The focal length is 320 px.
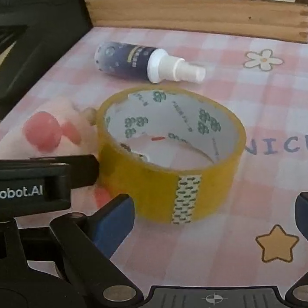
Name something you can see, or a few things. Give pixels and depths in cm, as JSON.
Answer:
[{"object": "pig", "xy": [50, 129], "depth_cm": 16.9}, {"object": "tape roll", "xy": [171, 151], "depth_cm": 24.3}]

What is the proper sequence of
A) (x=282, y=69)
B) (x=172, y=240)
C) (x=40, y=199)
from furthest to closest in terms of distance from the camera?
1. (x=282, y=69)
2. (x=172, y=240)
3. (x=40, y=199)

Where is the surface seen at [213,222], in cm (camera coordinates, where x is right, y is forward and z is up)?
(3.6, 19.9, -4.3)

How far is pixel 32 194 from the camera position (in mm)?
102

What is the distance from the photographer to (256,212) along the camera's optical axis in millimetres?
194

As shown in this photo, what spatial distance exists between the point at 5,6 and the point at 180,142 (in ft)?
1.42

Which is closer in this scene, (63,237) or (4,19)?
(63,237)

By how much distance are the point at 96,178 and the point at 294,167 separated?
0.13 metres

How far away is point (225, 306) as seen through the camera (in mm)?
53

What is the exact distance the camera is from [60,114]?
7.01 inches

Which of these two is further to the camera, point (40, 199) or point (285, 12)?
point (285, 12)

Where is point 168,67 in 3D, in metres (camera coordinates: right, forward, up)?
(0.012, 0.276, 0.075)

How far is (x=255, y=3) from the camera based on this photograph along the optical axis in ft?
0.93

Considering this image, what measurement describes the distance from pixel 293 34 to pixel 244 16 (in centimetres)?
5.4

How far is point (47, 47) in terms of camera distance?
0.37 meters

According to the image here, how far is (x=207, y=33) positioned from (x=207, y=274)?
261 mm

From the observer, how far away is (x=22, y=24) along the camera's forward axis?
42.2 centimetres

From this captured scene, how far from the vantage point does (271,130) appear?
0.764 ft
